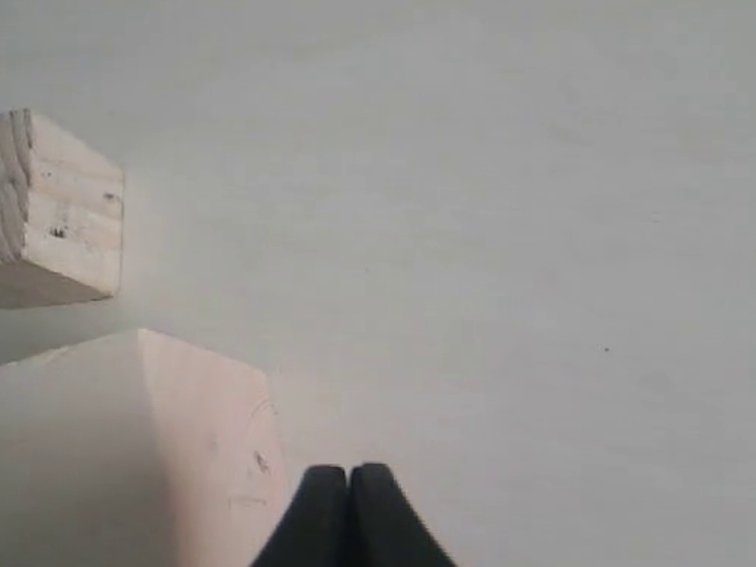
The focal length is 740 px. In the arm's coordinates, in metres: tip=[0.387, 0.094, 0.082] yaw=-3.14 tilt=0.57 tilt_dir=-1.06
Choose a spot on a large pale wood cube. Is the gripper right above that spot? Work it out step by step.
Large pale wood cube: at (27, 494)
Going straight down, the gripper lands at: (441, 477)
Gap right in the image ~ -0.084 m
Gap up in the image ~ -0.002 m
Image right, in the arm's axes = (cos(yaw), sin(yaw)) = (cos(-3.14), sin(-3.14)) = (-1.000, -0.002)
Image up, in the arm's axes = (-sin(yaw), cos(yaw)) = (0.002, -1.000)
Move = gap right * image right + gap up * image up = -0.084 * (-1.000, -0.002) + (-0.002) * (0.002, -1.000) = (0.084, 0.002) m
Target = tip + move = (0.387, 0.094) + (0.084, 0.002) = (0.471, 0.096) m
Length of the move = sqrt(0.084**2 + 0.002**2) = 0.084 m
Lined up (within 0.02 m)? 0.084 >= 0.02, so no
